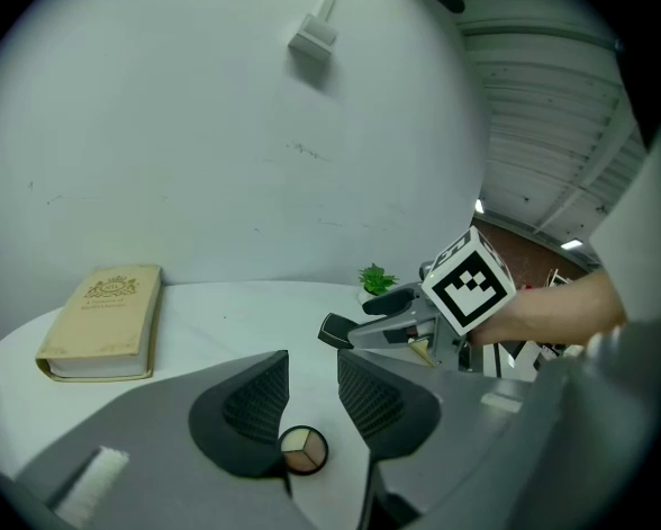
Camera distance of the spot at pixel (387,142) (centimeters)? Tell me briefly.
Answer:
The camera is 45.1 cm from the spot at pixel (387,142).
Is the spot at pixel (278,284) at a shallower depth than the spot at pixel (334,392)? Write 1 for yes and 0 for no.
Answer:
0
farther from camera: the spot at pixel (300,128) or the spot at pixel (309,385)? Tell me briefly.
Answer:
It would be the spot at pixel (300,128).
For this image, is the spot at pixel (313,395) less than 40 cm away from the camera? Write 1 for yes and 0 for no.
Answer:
1
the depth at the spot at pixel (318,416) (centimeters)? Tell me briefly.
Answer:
Somewhere near 15.4 cm.
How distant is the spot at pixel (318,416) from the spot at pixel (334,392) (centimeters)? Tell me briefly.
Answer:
They're about 4.2 cm apart.
